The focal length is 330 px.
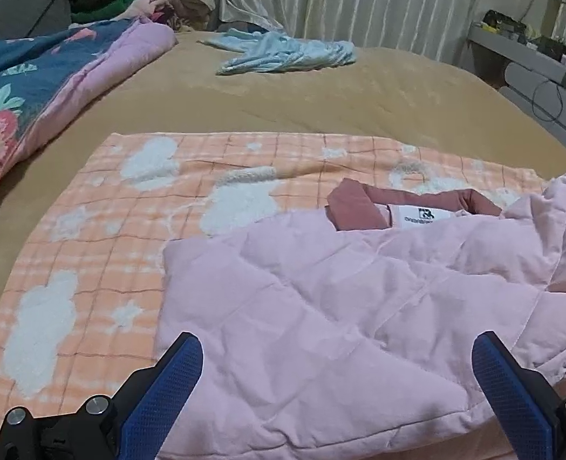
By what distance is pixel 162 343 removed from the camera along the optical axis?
203mm

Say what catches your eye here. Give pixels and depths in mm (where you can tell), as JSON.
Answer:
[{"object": "light blue garment", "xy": [287, 54], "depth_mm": 902}, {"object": "tan bed", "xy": [336, 91], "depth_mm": 770}, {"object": "pink quilted jacket", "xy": [336, 313]}, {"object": "orange-and-white checked blanket", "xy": [82, 248], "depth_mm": 346}]

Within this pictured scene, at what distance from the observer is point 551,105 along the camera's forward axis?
1322mm

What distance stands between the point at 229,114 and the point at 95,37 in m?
0.619

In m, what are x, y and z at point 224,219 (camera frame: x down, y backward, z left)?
(-0.013, -0.394, 0.071)

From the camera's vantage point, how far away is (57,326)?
268 mm

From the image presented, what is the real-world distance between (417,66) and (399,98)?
53.8 cm

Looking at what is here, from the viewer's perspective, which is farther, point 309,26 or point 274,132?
point 309,26

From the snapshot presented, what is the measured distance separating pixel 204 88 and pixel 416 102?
1.786 ft

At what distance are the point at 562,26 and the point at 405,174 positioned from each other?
2.516 metres

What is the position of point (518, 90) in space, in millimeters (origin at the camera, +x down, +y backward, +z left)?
(-933, -1592, -1458)

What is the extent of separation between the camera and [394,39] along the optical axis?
2.214 meters

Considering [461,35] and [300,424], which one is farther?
[461,35]

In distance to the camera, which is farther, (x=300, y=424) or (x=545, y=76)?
(x=545, y=76)

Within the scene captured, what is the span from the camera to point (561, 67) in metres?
1.367

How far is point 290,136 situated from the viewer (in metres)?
0.551

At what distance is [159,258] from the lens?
0.342 m

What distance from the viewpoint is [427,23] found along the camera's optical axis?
6.823 ft
